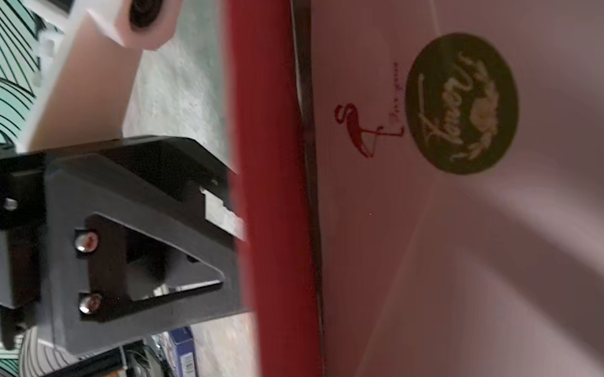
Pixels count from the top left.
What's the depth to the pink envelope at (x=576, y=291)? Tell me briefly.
It's about 0.089 meters away.
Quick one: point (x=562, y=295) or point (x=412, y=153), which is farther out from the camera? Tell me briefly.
Looks like point (x=412, y=153).
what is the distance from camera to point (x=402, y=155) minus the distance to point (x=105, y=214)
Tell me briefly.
About -0.020 meters.
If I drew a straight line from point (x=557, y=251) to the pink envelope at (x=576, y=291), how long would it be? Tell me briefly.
Just about 0.008 meters.
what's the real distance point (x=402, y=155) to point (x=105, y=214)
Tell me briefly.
Around 0.100 meters, point to point.
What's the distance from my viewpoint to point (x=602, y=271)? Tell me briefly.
Somewhere near 0.084 meters.
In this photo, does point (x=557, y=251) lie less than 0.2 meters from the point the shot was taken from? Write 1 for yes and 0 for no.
1
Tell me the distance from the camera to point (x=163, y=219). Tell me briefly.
That's 0.140 meters.
